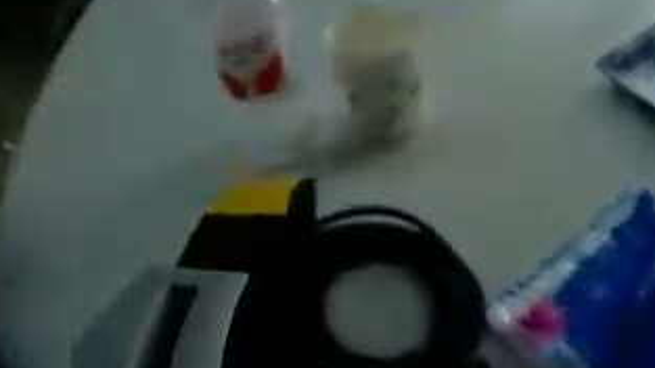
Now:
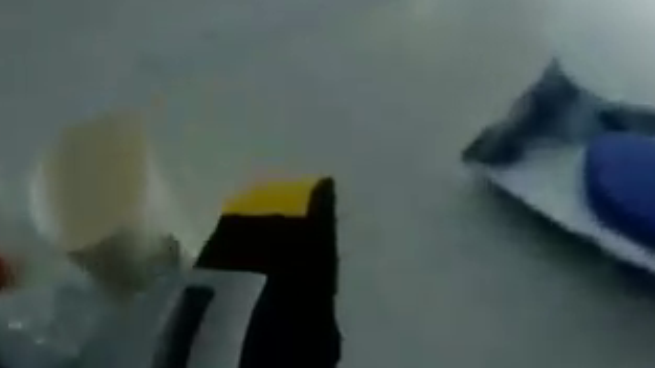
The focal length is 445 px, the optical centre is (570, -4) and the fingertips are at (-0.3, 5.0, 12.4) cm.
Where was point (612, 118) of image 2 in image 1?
out of view
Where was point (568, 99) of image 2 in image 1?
out of view
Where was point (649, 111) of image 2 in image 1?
out of view
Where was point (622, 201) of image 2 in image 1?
out of view
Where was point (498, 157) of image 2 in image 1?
[619, 66]
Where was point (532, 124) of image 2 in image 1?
[642, 53]
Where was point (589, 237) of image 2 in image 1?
out of view
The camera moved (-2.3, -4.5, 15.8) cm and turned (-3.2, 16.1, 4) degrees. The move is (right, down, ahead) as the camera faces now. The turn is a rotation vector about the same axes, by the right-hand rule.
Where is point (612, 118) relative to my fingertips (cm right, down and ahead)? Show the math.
In image 1: out of view, so can't triangulate
Depth by eye ≈ 27.7 cm
Right of the camera ≈ 2.7 cm
Down from the camera ≈ 7.8 cm
Offset = (right, down, depth) − fingertips = (2.7, 7.8, 27.7) − (-0.3, 5.0, 12.4) = (3.0, 2.8, 15.3) cm
Would the fingertips close on that exact spot? no
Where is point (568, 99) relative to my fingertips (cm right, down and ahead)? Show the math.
In image 1: out of view, so can't triangulate
Depth by eye ≈ 27.6 cm
Right of the camera = (x − centre x) × depth / focal length = (568 − 570) × 27.6 / 445 = -0.1 cm
Down from the camera = (y − centre y) × depth / focal length = (99 − (-4)) × 27.6 / 445 = 6.4 cm
Offset = (right, down, depth) − fingertips = (-0.1, 6.4, 27.6) − (-0.3, 5.0, 12.4) = (0.2, 1.4, 15.2) cm
Would the fingertips close on that exact spot? no
